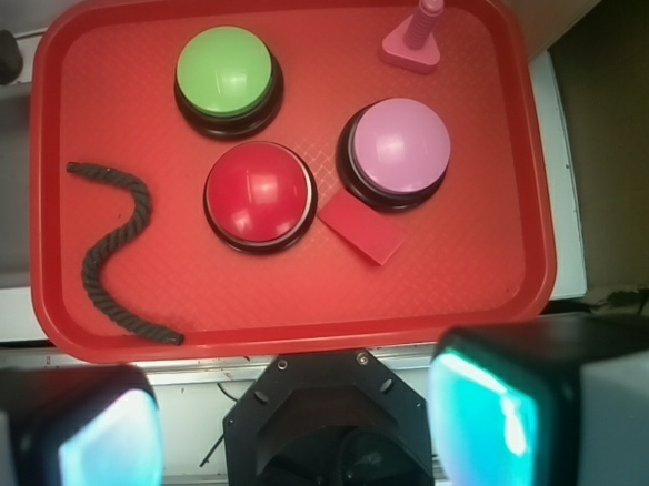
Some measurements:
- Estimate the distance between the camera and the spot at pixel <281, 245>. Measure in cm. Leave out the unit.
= 27.0
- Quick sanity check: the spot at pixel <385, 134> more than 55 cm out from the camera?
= No.
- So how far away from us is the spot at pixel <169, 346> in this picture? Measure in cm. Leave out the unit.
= 25.5
